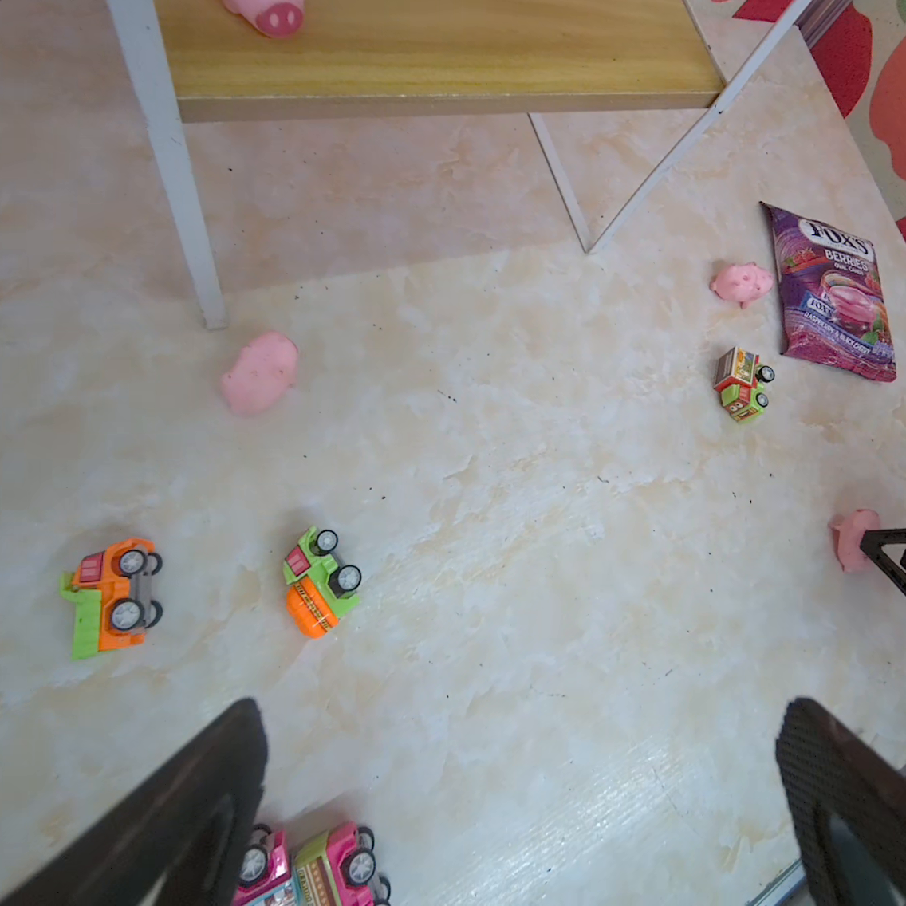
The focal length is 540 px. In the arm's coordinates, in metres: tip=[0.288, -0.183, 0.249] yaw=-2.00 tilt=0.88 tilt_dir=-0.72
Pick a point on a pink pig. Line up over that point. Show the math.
Pink pig: at (263, 3)
Where the gripper would land: (383, 666)
Gap right in the picture ≈ -0.080 m
Gap up in the picture ≈ 0.218 m
Picture right, in the arm's axes = (cos(yaw), sin(yaw)) = (cos(-2.00), sin(-2.00)) = (-0.416, -0.909)
Picture up, in the arm's axes = (-sin(yaw), cos(yaw)) = (0.909, -0.416)
Move = gap right × picture right + gap up × picture up = -0.080 × (-0.416, -0.909) + 0.218 × (0.909, -0.416) = (0.231, -0.018) m
New position = tip + move = (0.288, -0.183) + (0.231, -0.018) = (0.519, -0.201) m
Distance to move = √(0.231² + (-0.018)²) = 0.232 m
Lined up to begin with (within 0.02 m)? 0.232 ≥ 0.02, so no
